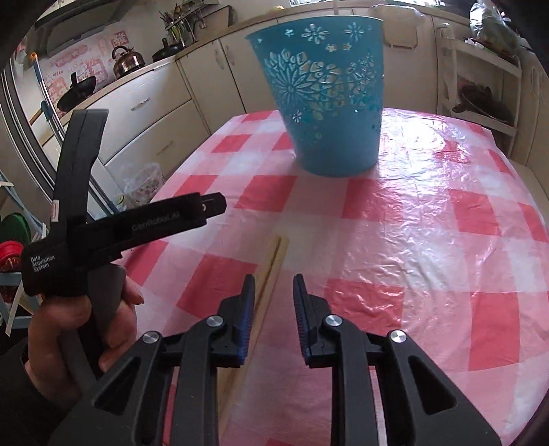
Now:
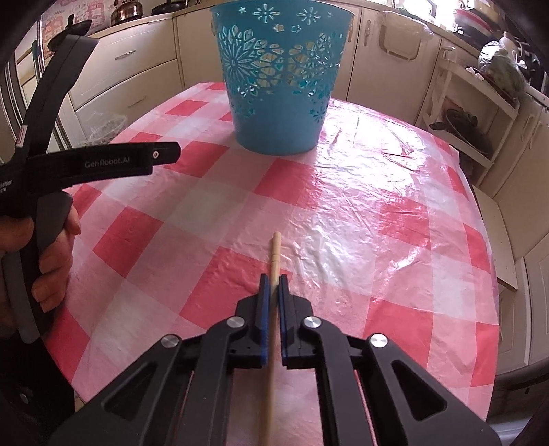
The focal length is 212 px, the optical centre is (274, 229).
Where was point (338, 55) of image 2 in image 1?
[382, 66]
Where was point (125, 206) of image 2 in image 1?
[204, 254]
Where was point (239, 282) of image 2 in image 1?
[359, 309]
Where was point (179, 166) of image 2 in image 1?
[252, 204]
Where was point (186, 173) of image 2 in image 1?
[263, 210]
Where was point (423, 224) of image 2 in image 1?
[489, 213]
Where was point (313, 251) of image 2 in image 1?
[415, 263]
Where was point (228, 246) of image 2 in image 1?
[337, 276]
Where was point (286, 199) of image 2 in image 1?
[374, 218]
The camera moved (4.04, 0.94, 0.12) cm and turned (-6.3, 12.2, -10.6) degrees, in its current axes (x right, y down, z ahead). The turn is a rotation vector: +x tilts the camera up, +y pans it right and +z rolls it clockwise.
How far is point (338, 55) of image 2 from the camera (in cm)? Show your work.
Same point in image 1: (382, 66)
Lens distortion: too large to triangulate
Depth by eye ~ 13.3 cm
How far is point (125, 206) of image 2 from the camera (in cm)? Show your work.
Same point in image 1: (204, 254)
Lens distortion: too large to triangulate
Depth by eye ~ 16.6 cm
